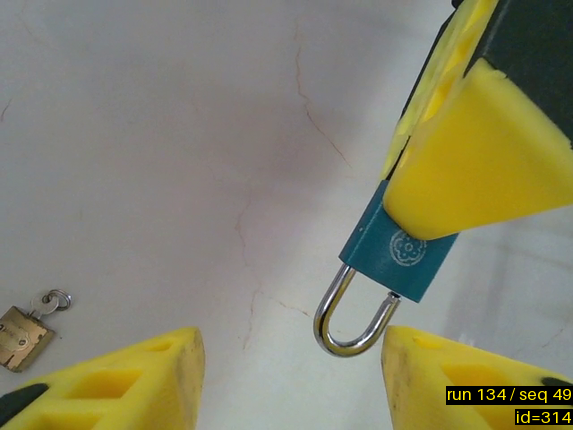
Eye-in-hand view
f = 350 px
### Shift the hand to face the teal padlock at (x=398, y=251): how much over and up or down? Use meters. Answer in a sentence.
Depth aside, aligning with the teal padlock at (x=398, y=251) needs a move of 0.028 m to the right and 0.023 m up.

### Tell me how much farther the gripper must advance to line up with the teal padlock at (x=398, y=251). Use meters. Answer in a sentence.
The axial distance from the jaws to the teal padlock at (x=398, y=251) is 0.010 m.

